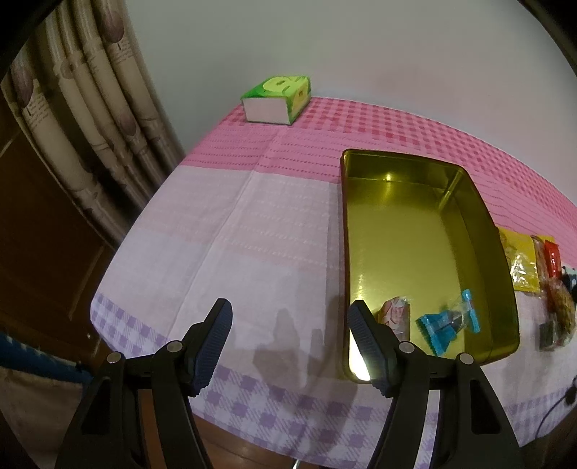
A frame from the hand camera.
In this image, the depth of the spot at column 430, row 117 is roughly 0.37 m.
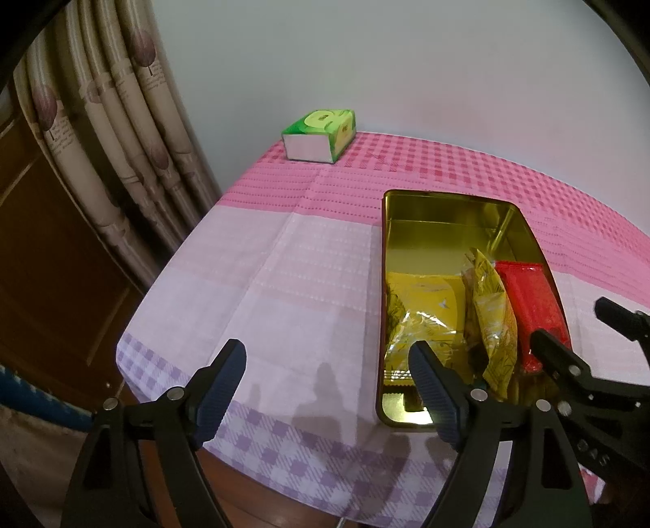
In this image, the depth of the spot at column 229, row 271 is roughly 0.28 m.
